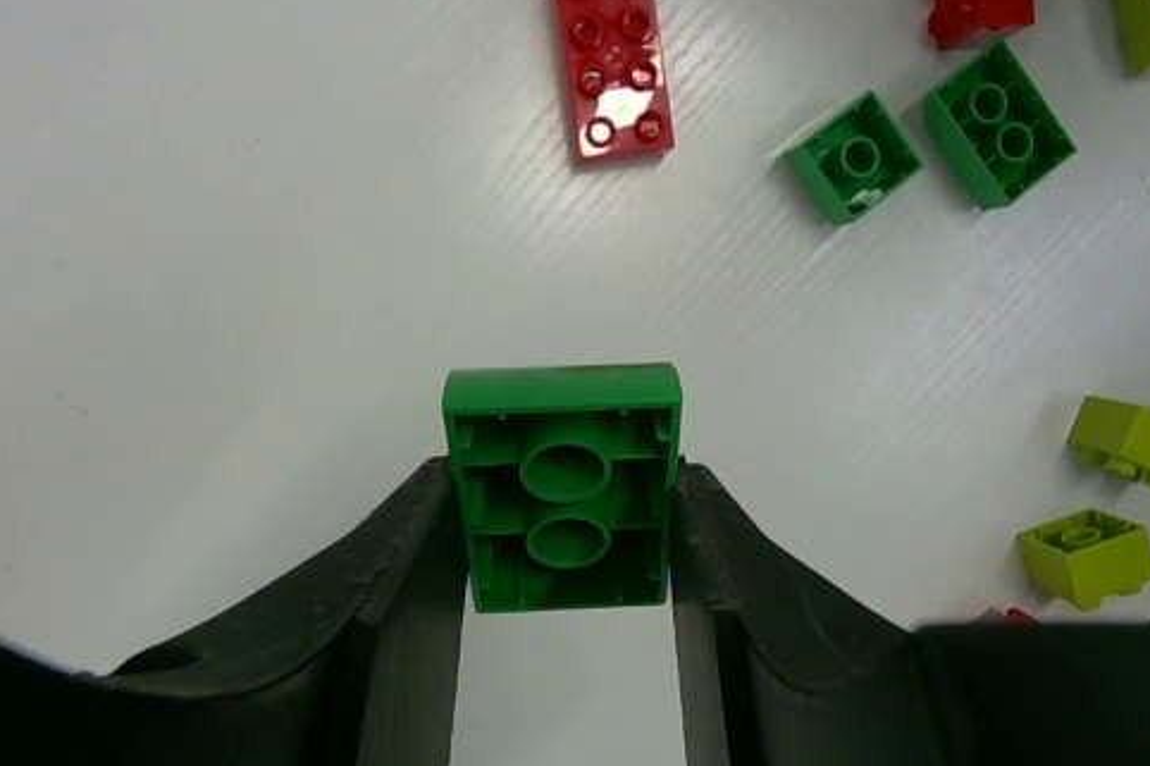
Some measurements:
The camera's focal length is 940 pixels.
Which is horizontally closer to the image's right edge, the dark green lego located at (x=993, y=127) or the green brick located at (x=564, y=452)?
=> the dark green lego
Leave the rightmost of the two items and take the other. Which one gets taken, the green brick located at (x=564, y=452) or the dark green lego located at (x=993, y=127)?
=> the green brick
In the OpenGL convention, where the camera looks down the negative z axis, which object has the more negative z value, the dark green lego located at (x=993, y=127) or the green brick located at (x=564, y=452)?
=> the dark green lego
